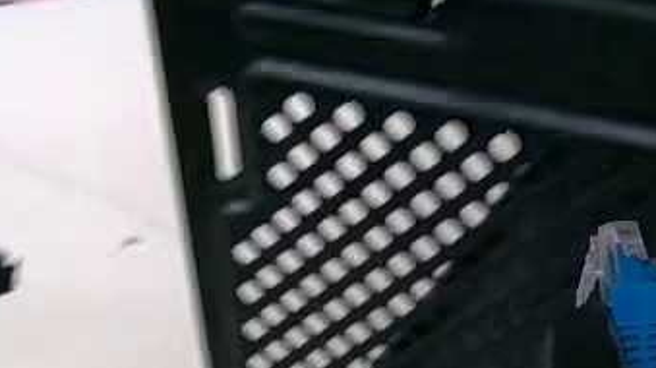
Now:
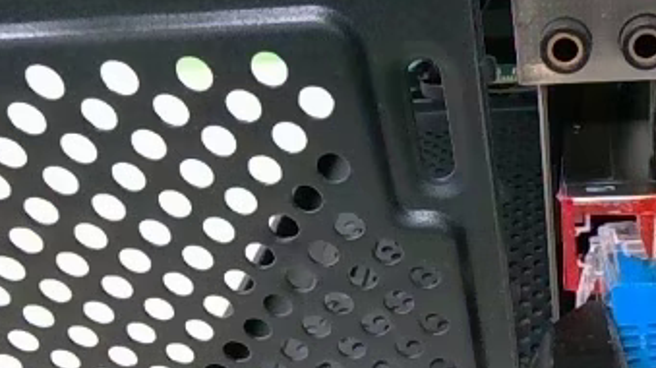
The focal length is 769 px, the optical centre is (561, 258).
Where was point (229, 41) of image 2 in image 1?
[592, 146]
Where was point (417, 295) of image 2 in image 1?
hidden
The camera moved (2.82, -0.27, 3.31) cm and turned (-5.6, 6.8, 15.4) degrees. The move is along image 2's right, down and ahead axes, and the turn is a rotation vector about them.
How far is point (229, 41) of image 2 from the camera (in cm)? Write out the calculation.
In image 1: (592, 146)
Lens distortion: small
With the camera's turn undone = (592, 146) rotated by (5.6, -6.8, -15.4) degrees = (459, 76)
Disparity in x = 459 − 229 = 230 px
Pixels from centre = 459 − 561 = -102 px
Depth = (focal length × move right − pixels from centre × move ahead) / disparity = (769 × 2.82 − (-102) × 3.31) / 230 = (2168.58 − (-337.62)) / 230 = 2506.2 / 230 = 10.9 cm
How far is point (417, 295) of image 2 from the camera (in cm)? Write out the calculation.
In image 1: hidden, so can't triangulate
Depth by eye ≈ 13.6 cm
